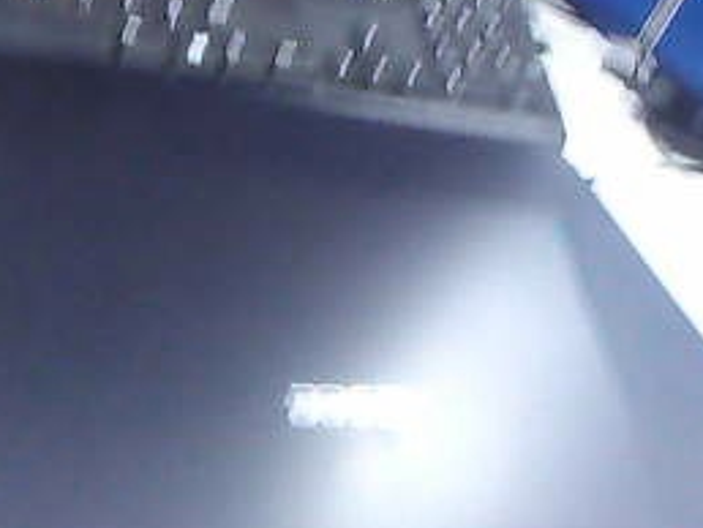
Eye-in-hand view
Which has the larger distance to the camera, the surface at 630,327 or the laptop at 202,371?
surface at 630,327
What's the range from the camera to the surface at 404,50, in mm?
570
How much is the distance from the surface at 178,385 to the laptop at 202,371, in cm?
1.0
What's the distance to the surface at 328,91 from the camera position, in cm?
53.0
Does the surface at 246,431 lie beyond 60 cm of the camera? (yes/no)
no
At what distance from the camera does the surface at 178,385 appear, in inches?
13.2
